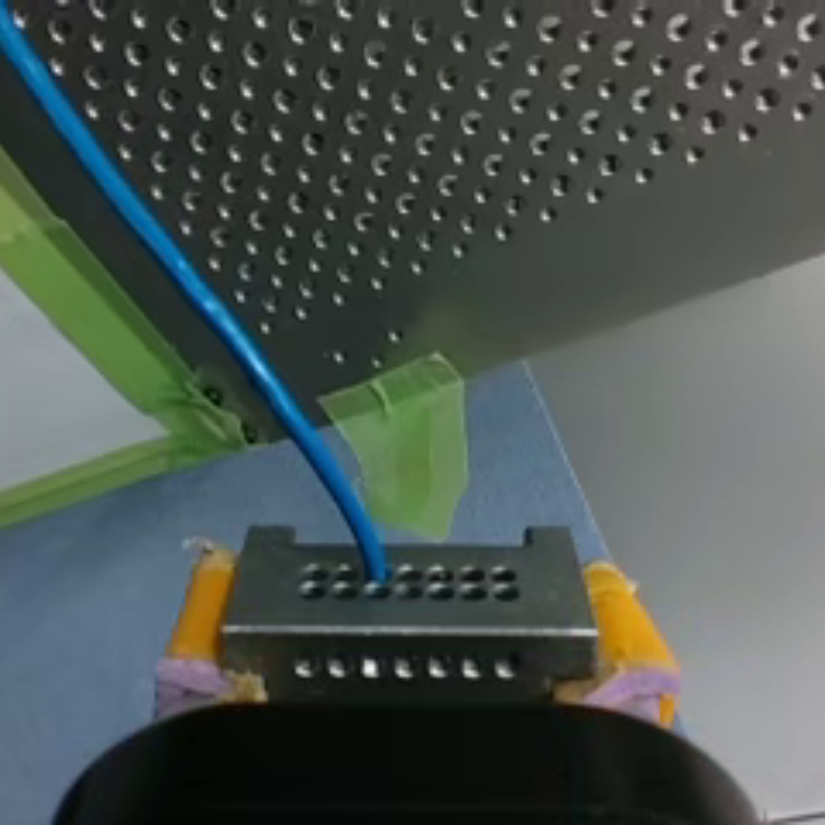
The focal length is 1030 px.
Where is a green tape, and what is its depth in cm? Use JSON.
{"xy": [400, 414], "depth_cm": 51.2}
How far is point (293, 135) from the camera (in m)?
0.41
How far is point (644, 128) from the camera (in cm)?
39.4
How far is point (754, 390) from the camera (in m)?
0.60
